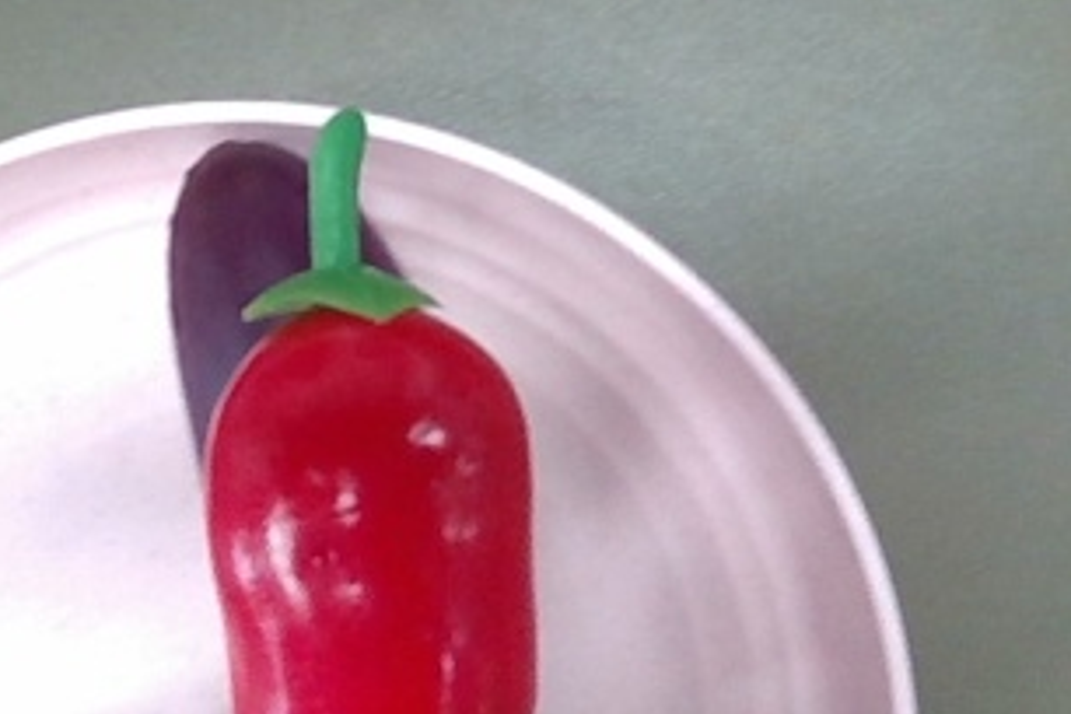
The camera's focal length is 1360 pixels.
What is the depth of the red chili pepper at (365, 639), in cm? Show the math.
True size ≈ 2.9 cm
Edges: (229, 643), (533, 635)
Size in the image = √((533 − 229)² + (643 − 635)²) = 304 px
Distance from the camera = focal length × true size ÷ size in the image = 1360 × 2.9 ÷ 304 = 13.0 cm
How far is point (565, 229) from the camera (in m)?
0.197
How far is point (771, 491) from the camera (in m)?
0.203
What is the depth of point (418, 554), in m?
0.126
